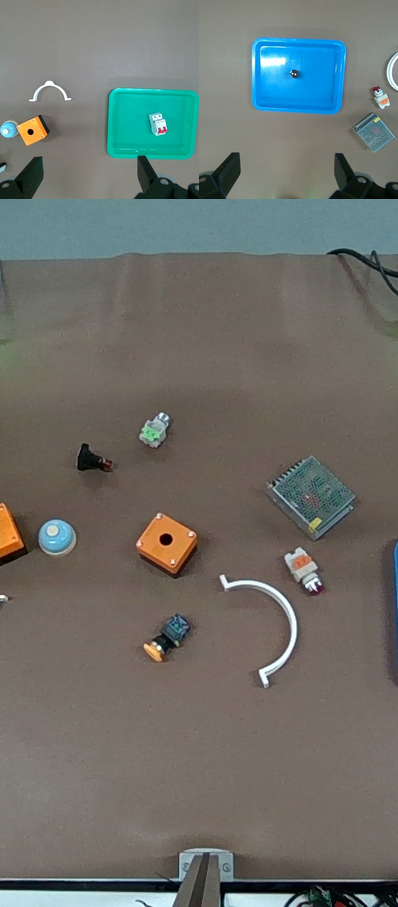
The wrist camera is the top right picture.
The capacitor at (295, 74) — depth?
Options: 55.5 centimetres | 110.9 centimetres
55.5 centimetres
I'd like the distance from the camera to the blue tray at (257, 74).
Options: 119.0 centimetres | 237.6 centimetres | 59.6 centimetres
59.6 centimetres
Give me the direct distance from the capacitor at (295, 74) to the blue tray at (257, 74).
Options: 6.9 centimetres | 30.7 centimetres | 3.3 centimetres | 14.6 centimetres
14.6 centimetres
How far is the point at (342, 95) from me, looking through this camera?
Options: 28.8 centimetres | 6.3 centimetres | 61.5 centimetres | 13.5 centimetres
61.5 centimetres
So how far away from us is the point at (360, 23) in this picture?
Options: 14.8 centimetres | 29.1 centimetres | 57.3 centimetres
57.3 centimetres
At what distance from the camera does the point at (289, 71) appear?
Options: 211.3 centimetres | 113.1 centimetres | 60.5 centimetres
60.5 centimetres
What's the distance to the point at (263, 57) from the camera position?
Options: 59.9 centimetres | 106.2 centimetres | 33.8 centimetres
59.9 centimetres
